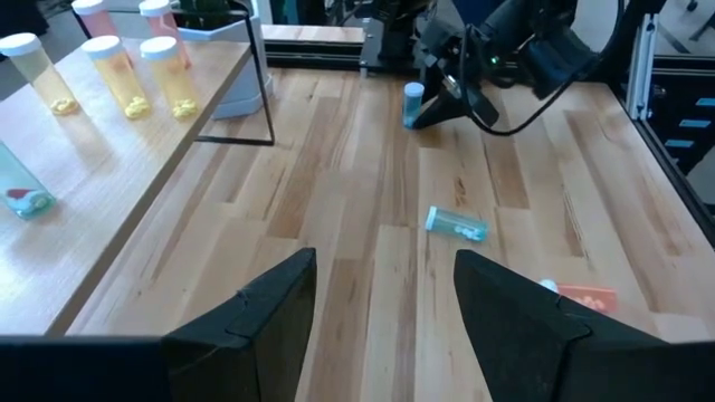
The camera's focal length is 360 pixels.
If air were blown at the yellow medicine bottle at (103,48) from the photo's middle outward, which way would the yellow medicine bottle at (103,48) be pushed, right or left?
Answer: left
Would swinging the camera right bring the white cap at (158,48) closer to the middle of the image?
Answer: no
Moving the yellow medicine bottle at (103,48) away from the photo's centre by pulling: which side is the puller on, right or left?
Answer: left
